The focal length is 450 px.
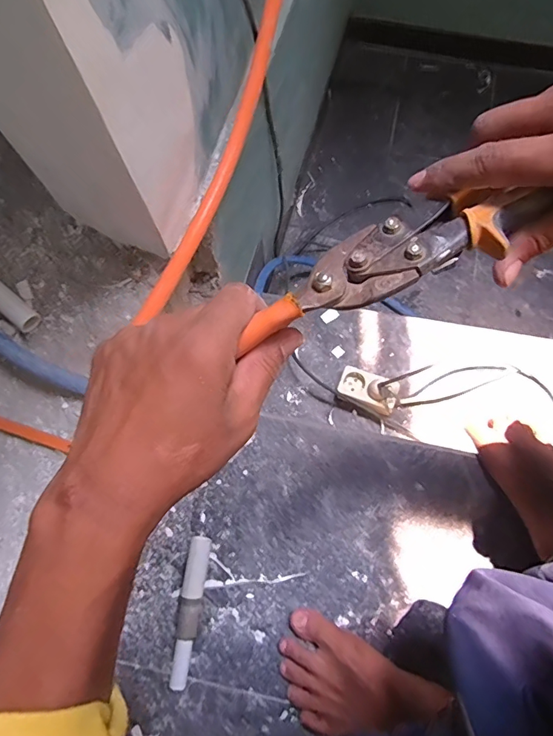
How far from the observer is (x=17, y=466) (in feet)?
1.663

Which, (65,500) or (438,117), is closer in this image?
(65,500)

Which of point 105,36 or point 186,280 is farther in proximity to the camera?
point 186,280

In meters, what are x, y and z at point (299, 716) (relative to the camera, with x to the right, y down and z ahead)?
(0.027, 0.399, 0.558)

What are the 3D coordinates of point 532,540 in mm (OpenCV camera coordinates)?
(320, 213, 582)

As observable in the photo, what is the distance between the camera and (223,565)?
0.602m

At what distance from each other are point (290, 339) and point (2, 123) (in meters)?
0.332

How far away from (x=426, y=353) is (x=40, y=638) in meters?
0.806

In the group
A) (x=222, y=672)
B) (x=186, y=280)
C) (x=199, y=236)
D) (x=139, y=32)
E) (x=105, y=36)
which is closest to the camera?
(x=105, y=36)

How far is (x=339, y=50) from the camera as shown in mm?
1299

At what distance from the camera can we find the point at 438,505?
61.9 centimetres

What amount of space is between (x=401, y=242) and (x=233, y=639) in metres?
0.536

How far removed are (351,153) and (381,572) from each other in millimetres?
1070

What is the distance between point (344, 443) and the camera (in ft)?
2.125

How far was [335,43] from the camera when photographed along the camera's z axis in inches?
49.40

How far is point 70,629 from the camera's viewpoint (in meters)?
0.195

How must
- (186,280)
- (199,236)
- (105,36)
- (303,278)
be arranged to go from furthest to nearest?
(303,278), (186,280), (199,236), (105,36)

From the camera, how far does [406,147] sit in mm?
1237

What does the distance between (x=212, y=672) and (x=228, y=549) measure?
0.439 ft

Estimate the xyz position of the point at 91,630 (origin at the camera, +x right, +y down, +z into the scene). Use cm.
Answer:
(-7.6, 10.8, 19.8)

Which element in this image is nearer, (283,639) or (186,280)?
(283,639)

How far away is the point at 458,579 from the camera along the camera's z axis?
0.597 metres

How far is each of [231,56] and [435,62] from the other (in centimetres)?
109.3
